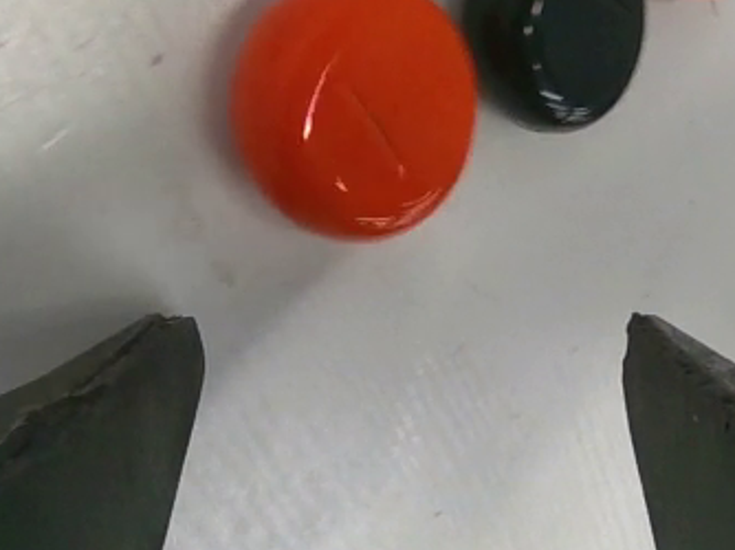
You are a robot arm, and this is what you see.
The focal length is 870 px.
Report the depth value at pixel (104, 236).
Seen from the camera, pixel (104, 236) lies at a depth of 14.4 centimetres.
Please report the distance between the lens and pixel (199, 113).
Pixel (199, 113) appears at a camera distance of 15.0 centimetres.
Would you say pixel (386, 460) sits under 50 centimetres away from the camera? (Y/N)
Y
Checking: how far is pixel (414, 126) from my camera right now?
Pixel (414, 126) appears at a camera distance of 15.5 centimetres.
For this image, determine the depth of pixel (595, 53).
The range from the camera to pixel (595, 53) is 18.5 centimetres.
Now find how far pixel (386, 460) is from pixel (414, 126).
Between pixel (414, 126) and pixel (386, 460), the distance is 7.9 centimetres.
